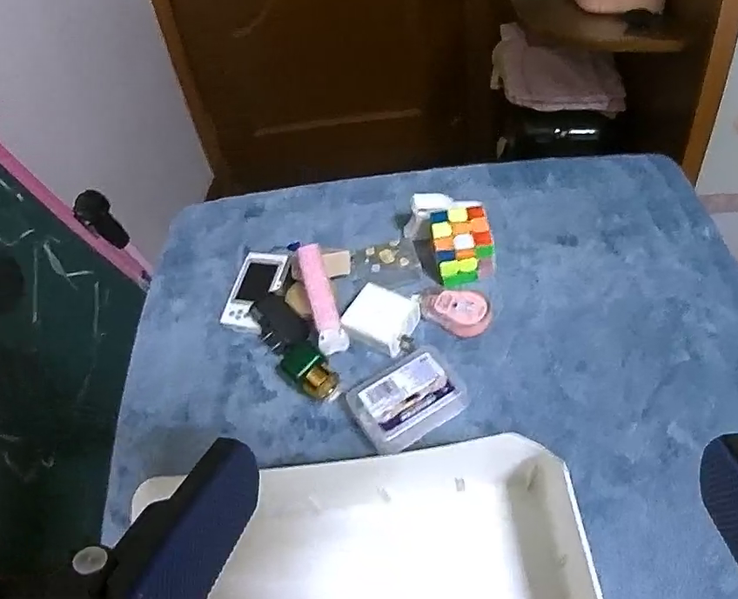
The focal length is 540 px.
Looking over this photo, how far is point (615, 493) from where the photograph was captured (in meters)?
0.36

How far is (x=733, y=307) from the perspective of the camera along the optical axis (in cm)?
43.7

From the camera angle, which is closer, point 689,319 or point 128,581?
point 128,581

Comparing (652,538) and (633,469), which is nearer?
(652,538)

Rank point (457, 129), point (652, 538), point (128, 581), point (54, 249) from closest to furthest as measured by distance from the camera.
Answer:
point (128, 581)
point (652, 538)
point (54, 249)
point (457, 129)

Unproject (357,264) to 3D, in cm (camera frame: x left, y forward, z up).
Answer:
(1.2, 52.7, 3.4)

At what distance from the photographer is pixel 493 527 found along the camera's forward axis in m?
0.37

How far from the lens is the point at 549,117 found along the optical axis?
107.0cm

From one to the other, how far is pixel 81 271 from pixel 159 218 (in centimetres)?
73.7

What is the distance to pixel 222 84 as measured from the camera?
146.3 centimetres

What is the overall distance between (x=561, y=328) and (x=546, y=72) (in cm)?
82.7

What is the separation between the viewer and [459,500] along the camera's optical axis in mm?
390

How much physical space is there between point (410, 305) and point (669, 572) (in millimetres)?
317

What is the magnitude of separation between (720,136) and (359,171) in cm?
112.6

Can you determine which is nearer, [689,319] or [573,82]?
[689,319]

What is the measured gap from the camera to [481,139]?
152.2 cm

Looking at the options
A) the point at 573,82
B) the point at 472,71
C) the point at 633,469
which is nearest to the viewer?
the point at 633,469

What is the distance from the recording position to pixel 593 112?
3.435ft

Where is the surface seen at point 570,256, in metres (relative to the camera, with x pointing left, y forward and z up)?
(-0.203, 0.517, 0.044)

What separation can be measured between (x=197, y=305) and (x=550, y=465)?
39.9cm

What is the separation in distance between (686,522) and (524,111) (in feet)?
3.18

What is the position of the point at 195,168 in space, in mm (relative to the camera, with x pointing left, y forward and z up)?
(545, 1560, 391)

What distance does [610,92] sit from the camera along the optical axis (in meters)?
1.01
